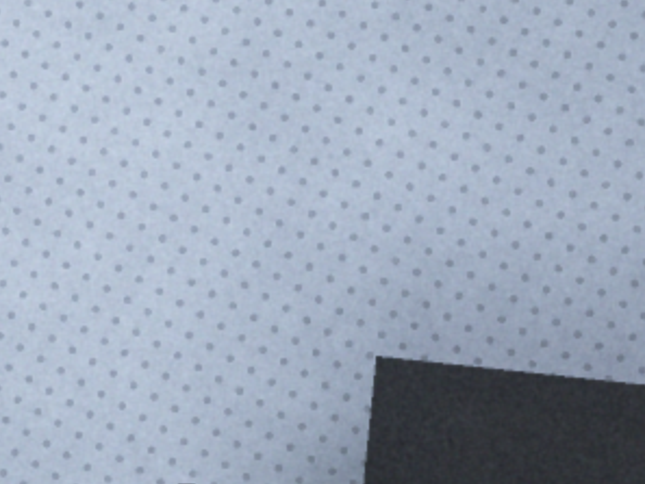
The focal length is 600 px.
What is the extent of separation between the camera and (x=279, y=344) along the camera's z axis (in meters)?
0.23

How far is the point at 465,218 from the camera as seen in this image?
0.25 m

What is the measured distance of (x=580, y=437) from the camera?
0.605 feet

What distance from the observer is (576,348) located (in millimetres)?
258

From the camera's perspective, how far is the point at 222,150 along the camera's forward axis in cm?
23.0

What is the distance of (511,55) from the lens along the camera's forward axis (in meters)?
0.26

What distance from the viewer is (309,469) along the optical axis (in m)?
0.23

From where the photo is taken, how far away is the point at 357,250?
9.48 inches

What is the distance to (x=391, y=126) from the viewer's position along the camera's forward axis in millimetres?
244
